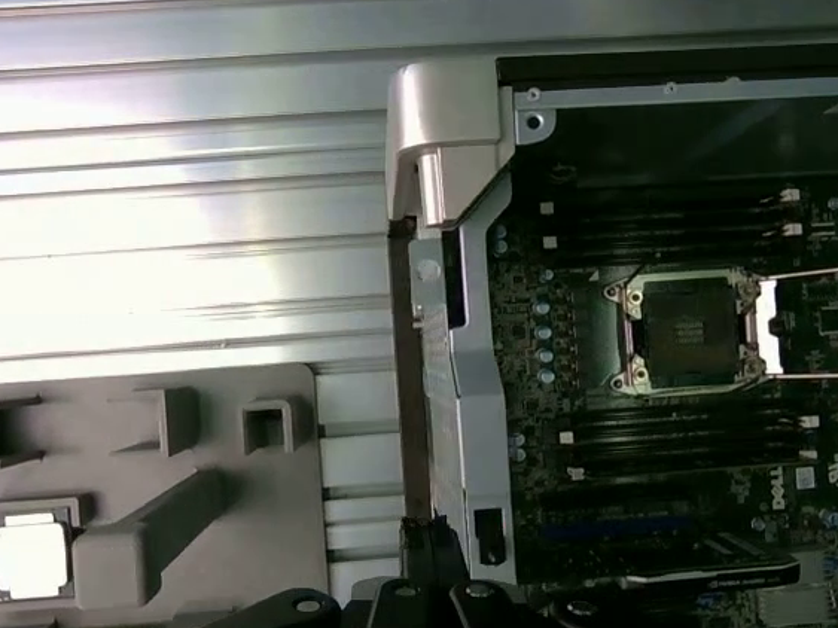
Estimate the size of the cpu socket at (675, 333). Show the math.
True size ≈ 8.3 cm
Edges: (619, 337), (754, 328)
Apparent size = √((754 - 619)² + (337 - 328)²) = 135 px
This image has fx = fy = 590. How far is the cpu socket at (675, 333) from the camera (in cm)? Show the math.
Distance = focal length × true size / apparent size = 590 × 8.3 / 135 = 36.3 cm
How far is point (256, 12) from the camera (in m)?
0.374
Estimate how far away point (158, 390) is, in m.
0.328
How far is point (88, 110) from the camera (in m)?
0.372
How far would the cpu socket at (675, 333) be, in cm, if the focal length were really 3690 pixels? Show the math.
Distance = focal length × true size / apparent size = 3690 × 8.3 / 135 = 226.9 cm
